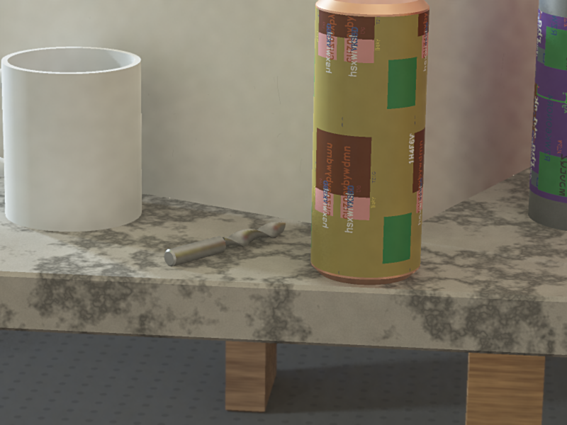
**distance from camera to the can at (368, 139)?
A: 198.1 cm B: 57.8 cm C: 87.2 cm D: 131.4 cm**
C: 87.2 cm

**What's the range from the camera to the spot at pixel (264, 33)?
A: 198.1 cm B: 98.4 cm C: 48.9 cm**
B: 98.4 cm

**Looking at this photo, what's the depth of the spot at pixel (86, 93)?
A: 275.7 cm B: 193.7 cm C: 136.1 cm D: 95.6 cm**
D: 95.6 cm

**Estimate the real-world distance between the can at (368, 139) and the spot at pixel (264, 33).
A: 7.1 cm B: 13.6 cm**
B: 13.6 cm

